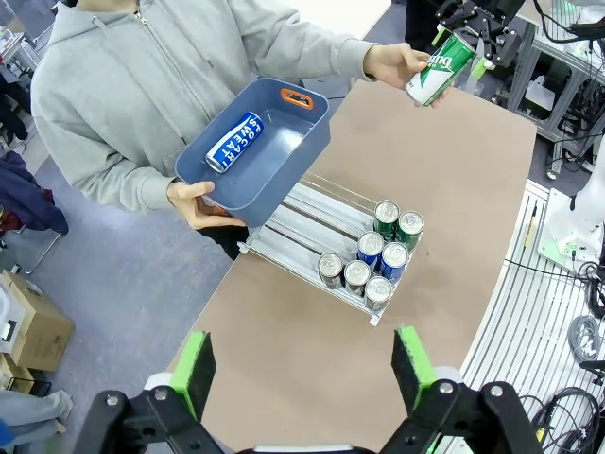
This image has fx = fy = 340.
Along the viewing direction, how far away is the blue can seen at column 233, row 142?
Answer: Approximately 25.3 in
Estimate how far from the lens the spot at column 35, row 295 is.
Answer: Approximately 66.4 in
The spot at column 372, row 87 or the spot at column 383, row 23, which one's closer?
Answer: The spot at column 372, row 87
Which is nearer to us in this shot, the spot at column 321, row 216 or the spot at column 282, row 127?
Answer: The spot at column 282, row 127
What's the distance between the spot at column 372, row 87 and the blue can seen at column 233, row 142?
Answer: Approximately 22.5 in
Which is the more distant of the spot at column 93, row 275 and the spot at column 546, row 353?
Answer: The spot at column 93, row 275
